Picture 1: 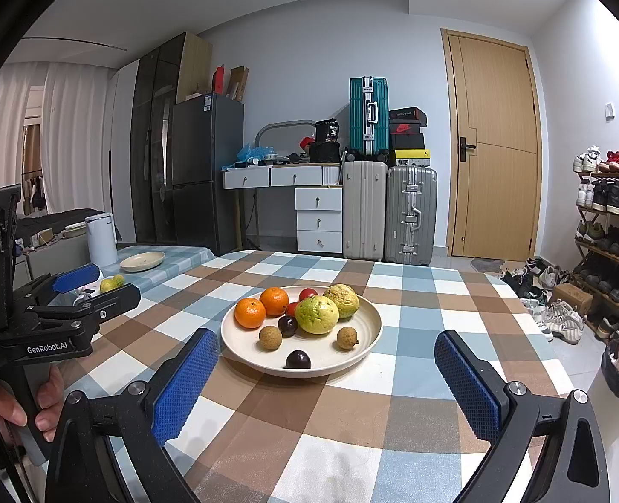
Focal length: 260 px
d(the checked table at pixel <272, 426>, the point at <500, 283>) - 1.7 ft.
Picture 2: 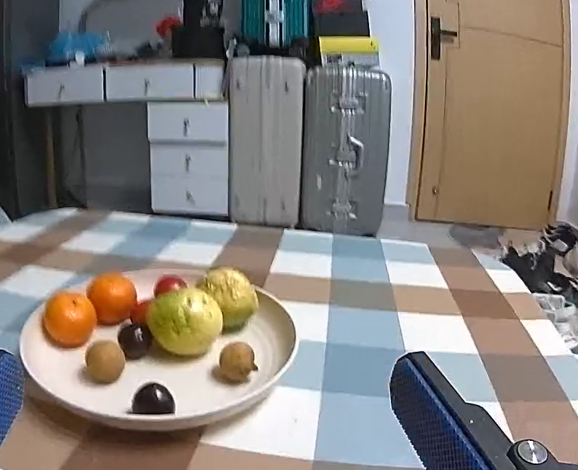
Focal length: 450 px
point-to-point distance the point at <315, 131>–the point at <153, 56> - 2.9 ft.
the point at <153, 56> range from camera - 6.4 ft.
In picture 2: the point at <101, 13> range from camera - 6.7 ft.
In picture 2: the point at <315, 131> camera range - 5.8 ft.
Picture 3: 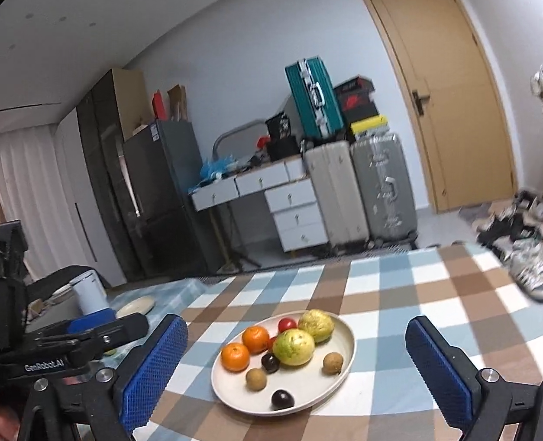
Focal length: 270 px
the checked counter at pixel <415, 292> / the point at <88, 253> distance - 12.3 ft.
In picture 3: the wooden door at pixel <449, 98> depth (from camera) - 5.6 ft.
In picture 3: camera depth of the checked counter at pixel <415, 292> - 1.2 ft.
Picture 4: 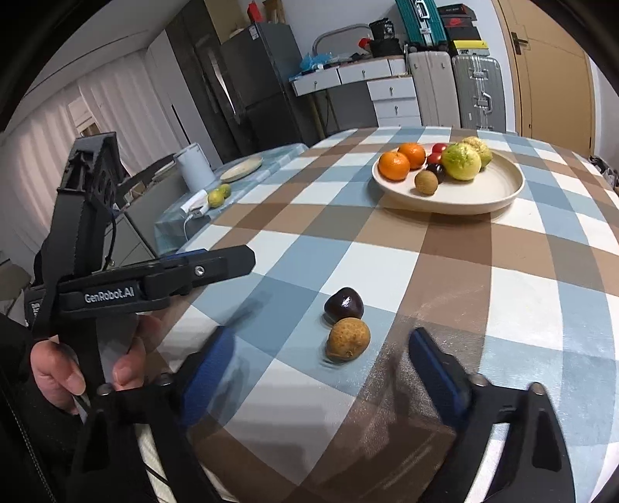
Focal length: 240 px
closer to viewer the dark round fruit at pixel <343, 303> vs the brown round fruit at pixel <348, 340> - The brown round fruit.
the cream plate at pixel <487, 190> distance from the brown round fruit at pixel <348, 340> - 0.8 ft.
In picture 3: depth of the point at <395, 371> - 0.8 ft.
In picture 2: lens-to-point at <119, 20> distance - 6.7 ft.
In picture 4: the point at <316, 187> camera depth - 1.1 ft.
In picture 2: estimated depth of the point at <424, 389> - 0.3 ft.
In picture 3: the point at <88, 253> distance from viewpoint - 9.6 ft.
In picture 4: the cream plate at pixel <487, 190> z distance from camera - 0.7 ft.
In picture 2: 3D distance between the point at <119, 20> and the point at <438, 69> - 5.6 ft.
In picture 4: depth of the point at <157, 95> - 6.9 ft.
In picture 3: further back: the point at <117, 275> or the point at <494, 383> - The point at <117, 275>.
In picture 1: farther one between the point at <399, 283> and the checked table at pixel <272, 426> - The point at <399, 283>.
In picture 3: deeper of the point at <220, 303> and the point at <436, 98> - The point at <436, 98>.
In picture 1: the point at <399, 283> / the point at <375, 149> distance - 4.9 ft.
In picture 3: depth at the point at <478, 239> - 4.2 ft.
